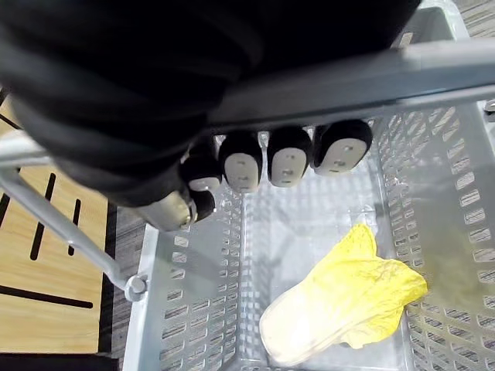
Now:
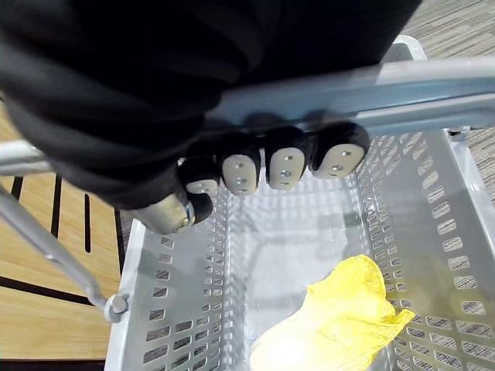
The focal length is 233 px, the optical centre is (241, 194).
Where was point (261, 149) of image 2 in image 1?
on the gripper
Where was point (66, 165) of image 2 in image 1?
on the gripper
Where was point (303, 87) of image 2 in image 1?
moved
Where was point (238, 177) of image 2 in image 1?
moved
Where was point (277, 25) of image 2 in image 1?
on the gripper
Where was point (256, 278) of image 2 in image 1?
hidden
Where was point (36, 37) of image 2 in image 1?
on the gripper
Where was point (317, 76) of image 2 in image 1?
on the gripper
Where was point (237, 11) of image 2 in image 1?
on the gripper
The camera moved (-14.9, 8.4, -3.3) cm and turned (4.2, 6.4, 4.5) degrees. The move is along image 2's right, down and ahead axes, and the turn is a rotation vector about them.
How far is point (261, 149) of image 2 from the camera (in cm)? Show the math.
In image 1: it moves with the camera, so can't triangulate
Depth ≈ 9.6 cm
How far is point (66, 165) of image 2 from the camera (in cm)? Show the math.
In image 1: it moves with the camera, so can't triangulate
Depth ≈ 5.9 cm
